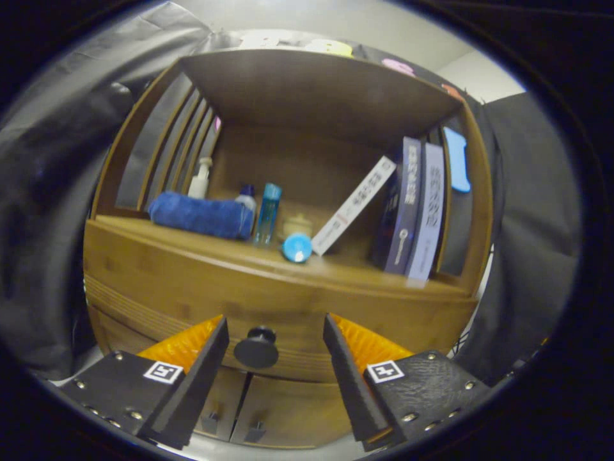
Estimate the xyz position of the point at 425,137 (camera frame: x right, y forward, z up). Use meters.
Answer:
(0.291, 0.395, 0.255)

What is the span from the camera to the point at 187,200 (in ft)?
0.927

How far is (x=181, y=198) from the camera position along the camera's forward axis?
0.281 meters

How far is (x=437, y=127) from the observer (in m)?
0.342

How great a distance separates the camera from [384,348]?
92 mm

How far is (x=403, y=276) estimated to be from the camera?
11.61 inches

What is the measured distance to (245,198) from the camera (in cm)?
47.6

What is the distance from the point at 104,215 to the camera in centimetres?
19.4

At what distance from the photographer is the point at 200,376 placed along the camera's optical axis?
2.54 inches

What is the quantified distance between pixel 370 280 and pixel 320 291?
0.066m

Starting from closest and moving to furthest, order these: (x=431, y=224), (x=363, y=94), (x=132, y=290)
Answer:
(x=132, y=290)
(x=431, y=224)
(x=363, y=94)

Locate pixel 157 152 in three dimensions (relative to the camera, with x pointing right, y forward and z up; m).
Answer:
(-0.262, 0.283, 0.168)

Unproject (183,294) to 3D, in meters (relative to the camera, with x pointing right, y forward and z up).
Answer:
(-0.123, 0.176, -0.075)

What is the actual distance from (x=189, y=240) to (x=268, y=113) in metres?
0.437

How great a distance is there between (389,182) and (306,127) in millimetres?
290

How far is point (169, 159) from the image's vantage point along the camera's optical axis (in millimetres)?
331

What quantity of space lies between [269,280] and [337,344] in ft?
0.315

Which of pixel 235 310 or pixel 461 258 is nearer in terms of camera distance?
pixel 235 310

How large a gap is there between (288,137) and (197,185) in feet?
0.969

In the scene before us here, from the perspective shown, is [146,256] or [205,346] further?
[146,256]

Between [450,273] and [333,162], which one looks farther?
[450,273]

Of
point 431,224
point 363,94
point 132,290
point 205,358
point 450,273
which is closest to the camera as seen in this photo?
point 205,358

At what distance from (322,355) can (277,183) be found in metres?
0.469
